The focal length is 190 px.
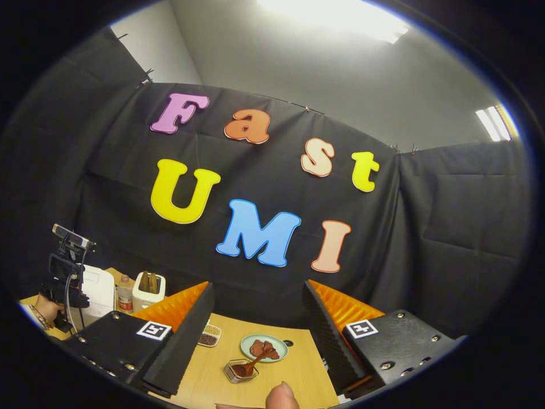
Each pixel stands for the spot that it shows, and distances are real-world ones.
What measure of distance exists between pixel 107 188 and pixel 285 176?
94.9 centimetres

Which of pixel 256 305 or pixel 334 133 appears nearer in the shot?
pixel 256 305

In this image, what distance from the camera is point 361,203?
3.059ft

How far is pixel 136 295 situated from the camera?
0.437 metres

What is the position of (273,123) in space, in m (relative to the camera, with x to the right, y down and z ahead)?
(0.012, -0.494, 0.894)

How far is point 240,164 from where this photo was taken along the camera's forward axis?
844 millimetres

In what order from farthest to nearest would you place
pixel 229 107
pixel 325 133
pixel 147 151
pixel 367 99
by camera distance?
pixel 367 99, pixel 325 133, pixel 229 107, pixel 147 151

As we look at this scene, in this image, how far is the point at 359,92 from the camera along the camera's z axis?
5.759 feet

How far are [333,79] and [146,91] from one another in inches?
83.41

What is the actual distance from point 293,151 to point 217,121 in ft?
1.431

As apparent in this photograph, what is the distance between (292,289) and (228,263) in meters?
0.361

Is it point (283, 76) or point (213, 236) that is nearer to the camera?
point (213, 236)

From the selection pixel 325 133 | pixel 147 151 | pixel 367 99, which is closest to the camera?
pixel 147 151

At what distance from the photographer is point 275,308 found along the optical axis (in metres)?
0.814

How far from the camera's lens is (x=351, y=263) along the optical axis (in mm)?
881

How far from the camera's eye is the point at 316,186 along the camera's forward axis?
0.900 m

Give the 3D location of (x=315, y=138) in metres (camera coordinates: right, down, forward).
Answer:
(0.248, -0.417, 0.936)

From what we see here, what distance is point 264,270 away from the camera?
2.728ft

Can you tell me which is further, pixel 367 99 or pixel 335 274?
pixel 367 99

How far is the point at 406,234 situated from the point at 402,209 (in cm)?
17.4

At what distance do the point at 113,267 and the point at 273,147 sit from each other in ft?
3.831

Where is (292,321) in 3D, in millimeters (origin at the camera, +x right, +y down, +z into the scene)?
(126, 734, 815)

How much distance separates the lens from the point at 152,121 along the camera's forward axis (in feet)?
2.403
